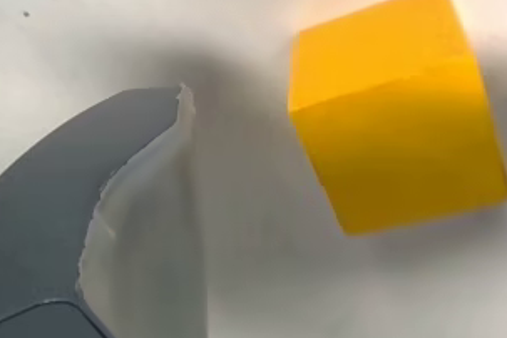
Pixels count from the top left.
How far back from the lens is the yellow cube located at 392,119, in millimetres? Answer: approximately 142 millimetres
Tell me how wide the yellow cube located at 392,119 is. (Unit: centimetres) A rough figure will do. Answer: approximately 4 centimetres
